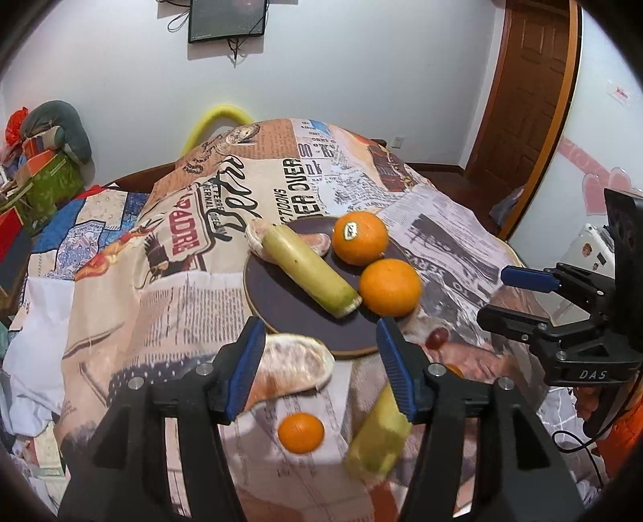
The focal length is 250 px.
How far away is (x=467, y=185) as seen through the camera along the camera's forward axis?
1988 millimetres

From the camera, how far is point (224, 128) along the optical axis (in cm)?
120.4

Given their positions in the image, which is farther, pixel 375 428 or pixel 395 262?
pixel 395 262

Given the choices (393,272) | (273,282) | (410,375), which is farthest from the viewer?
(273,282)

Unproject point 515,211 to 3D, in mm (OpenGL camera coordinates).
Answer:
(1105, 270, -1084)

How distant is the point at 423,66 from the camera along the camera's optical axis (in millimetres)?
1257

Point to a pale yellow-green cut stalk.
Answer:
(310,273)

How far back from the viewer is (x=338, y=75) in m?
1.203

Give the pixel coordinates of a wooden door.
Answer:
(527, 100)

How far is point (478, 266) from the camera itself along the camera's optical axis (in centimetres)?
33.9

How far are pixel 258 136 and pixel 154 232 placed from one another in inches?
14.69

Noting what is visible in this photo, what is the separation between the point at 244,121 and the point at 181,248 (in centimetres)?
124.8

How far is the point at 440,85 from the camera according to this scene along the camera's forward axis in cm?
140.6

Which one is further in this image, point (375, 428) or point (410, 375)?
point (375, 428)

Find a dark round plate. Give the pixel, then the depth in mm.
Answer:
(281,317), 227 mm

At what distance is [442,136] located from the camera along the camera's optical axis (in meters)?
1.790

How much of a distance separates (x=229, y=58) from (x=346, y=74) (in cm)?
70.8

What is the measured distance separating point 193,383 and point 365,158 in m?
0.588

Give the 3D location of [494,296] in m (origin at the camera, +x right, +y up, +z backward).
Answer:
(0.250, -0.055, -0.292)

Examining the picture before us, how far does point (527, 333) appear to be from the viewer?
0.341 ft
